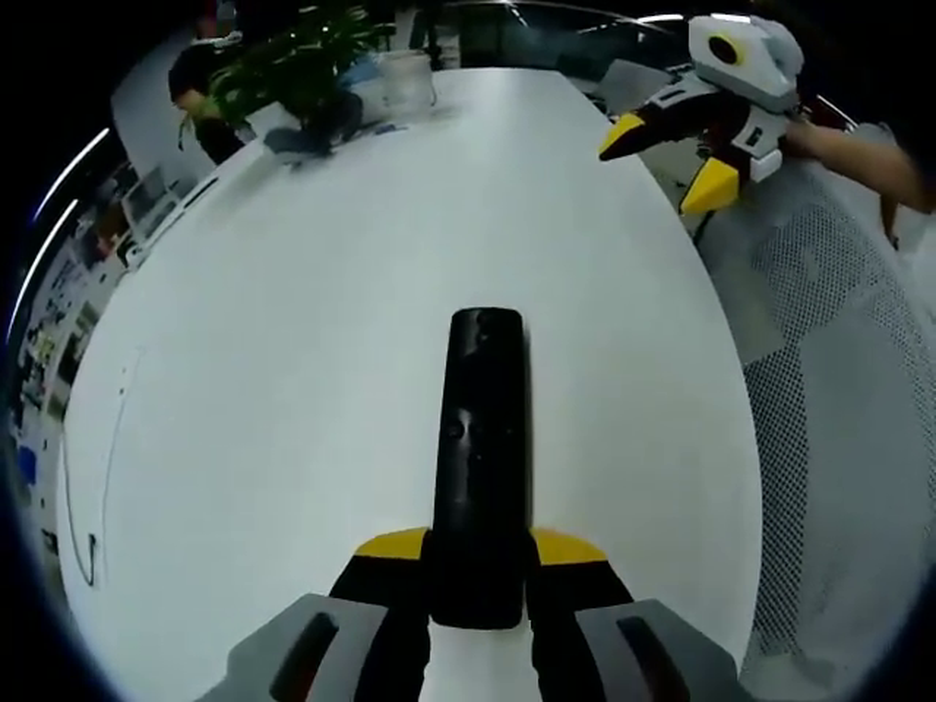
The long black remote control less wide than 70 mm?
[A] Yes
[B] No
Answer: A
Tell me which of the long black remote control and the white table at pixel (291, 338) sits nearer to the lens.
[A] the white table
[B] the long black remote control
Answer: B
